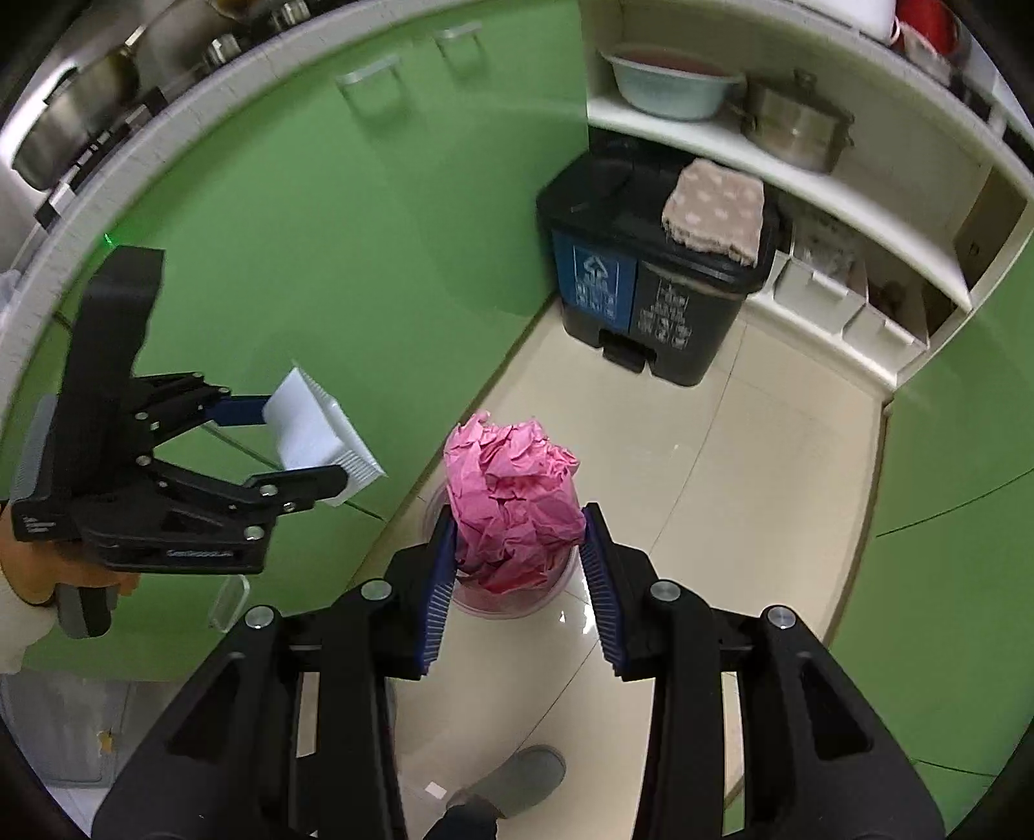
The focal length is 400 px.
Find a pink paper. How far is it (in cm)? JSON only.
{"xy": [511, 488], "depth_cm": 11.8}
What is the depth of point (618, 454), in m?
0.792
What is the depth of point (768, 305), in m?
0.792
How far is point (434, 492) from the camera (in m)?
0.801
